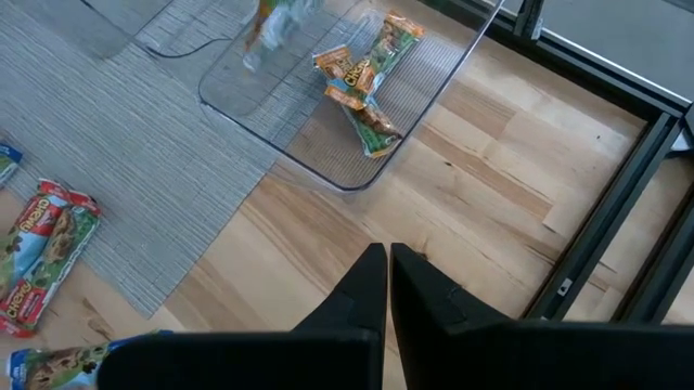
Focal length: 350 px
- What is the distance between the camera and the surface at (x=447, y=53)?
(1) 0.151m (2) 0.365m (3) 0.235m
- (2)
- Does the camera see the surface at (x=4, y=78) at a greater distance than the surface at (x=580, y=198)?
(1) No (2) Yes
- (2)
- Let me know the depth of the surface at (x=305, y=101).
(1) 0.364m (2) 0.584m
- (1)
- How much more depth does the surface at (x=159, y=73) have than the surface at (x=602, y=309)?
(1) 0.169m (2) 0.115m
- (2)
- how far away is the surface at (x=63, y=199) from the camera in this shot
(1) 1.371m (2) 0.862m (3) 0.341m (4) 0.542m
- (3)
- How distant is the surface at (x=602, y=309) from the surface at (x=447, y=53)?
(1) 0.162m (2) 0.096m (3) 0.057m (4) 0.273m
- (4)
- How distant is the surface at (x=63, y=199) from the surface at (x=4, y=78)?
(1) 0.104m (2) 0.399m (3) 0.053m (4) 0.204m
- (4)
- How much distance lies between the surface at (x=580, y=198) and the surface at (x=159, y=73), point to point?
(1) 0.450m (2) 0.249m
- (1)
